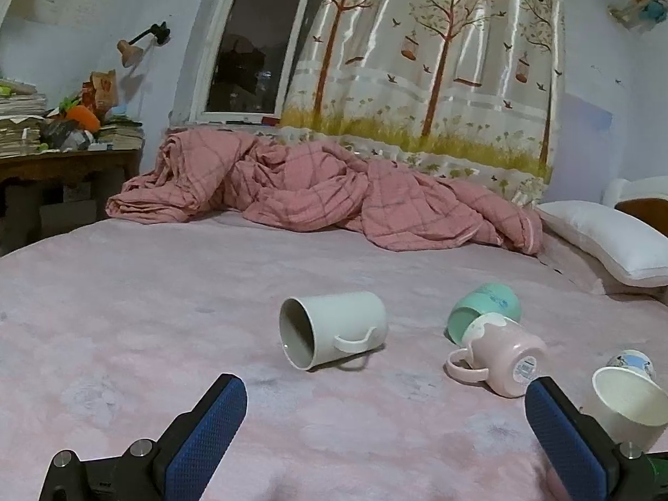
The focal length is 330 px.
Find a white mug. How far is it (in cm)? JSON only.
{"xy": [331, 329], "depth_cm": 33.0}
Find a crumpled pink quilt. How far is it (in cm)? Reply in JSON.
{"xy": [321, 186], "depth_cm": 97.9}
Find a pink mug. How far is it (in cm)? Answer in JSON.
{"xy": [498, 358], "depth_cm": 34.4}
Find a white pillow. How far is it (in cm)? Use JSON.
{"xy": [617, 240], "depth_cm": 82.0}
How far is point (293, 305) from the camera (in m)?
0.361
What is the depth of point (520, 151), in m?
1.200
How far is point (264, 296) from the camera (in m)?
0.490
